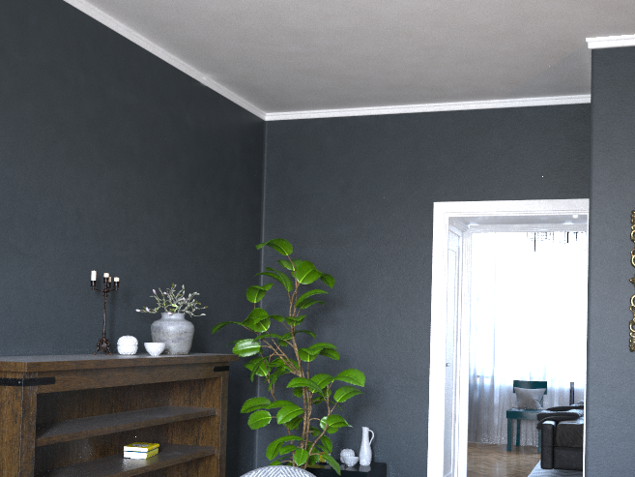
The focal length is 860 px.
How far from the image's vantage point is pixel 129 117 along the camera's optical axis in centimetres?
500

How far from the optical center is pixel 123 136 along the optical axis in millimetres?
4931

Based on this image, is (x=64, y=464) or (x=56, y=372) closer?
(x=56, y=372)

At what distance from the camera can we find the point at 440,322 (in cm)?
608

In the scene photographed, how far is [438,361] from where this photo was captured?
6.06 meters

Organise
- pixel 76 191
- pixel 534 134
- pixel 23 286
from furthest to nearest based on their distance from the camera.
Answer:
pixel 534 134, pixel 76 191, pixel 23 286

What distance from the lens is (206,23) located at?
15.9 ft

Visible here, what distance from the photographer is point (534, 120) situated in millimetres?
6051

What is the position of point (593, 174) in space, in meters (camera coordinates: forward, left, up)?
(4.77, -1.55, 0.36)

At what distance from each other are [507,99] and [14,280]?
3635 mm

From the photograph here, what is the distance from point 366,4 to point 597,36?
4.40 feet

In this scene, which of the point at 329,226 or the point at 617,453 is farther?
the point at 329,226

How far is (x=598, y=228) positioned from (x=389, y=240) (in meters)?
1.90

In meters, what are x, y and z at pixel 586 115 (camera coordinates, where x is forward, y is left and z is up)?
(5.93, -1.86, 0.85)

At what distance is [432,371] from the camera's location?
6059mm

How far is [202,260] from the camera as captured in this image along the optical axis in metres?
5.78

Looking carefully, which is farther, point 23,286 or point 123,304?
point 123,304

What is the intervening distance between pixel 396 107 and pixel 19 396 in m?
3.80

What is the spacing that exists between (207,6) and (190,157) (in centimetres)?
128

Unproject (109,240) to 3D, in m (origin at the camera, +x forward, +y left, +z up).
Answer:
(4.78, 1.14, -0.01)

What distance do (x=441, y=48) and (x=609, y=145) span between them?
3.71 ft

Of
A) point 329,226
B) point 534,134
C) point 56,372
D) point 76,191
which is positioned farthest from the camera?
point 329,226

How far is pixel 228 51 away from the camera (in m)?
5.32
